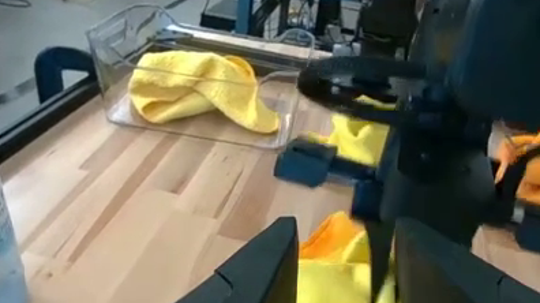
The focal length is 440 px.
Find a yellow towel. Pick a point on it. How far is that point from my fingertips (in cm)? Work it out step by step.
Where the fingertips would meet: at (352, 241), depth: about 11.0 cm
Yellow towel: at (186, 83), depth: about 50.8 cm
Ahead = object depth - fingertip depth = 50.8 - 11.0 = 39.8 cm
Right of the fingertips: about -15.4 cm
Down from the fingertips: about -11.1 cm
Distance = sqrt(ahead^2 + right^2 + down^2) = sqrt(39.8^2 + (-15.4)^2 + (-11.1)^2) = 44.1 cm
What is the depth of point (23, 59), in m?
2.61
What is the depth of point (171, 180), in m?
0.47
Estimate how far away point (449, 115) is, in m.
0.23
